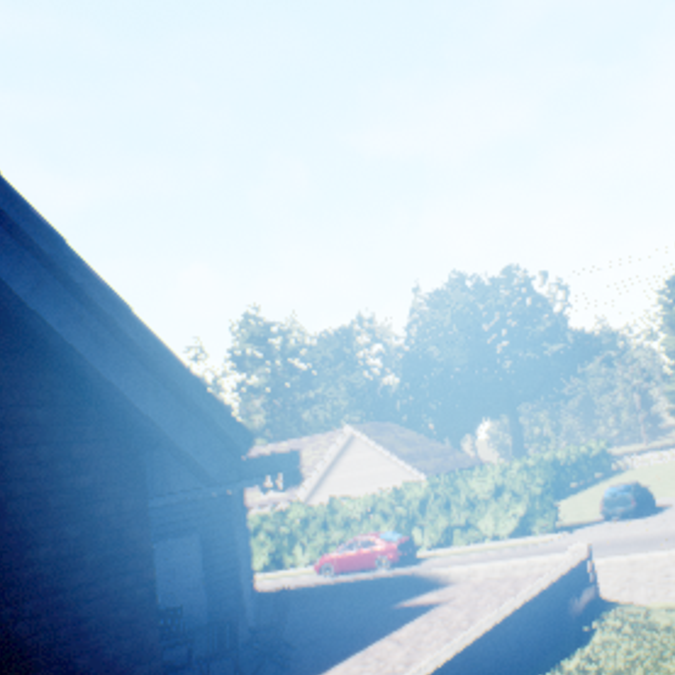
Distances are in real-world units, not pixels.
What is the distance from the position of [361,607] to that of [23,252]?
16.3 meters

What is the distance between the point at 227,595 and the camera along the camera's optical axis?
74.0 ft

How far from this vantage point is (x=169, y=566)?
20873mm

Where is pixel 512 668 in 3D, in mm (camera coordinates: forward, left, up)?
(13014, -2957, -5444)

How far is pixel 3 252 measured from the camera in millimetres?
3681

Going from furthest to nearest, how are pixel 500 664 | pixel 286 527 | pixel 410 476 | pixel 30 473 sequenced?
pixel 410 476
pixel 286 527
pixel 500 664
pixel 30 473

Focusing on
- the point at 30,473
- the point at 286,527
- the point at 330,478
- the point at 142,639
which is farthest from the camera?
the point at 330,478

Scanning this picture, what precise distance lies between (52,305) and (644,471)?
7120 centimetres

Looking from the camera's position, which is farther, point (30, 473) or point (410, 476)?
point (410, 476)

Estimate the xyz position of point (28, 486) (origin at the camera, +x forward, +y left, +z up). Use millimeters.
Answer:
(4167, 1482, -713)

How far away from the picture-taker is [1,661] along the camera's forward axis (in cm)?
389

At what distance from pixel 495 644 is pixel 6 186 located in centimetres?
1136

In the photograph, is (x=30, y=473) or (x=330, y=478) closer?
(x=30, y=473)

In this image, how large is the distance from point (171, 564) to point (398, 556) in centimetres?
1714

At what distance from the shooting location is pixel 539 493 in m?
37.1

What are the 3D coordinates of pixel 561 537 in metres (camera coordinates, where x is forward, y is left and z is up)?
(34.82, -10.23, -8.98)

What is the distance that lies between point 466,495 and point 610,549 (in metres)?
11.9

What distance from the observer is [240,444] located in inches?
180

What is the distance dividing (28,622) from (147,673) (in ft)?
2.66

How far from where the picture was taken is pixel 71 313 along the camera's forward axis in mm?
3920

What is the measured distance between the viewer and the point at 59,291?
389 centimetres

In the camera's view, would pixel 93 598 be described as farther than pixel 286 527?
No

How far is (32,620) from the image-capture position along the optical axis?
405 centimetres
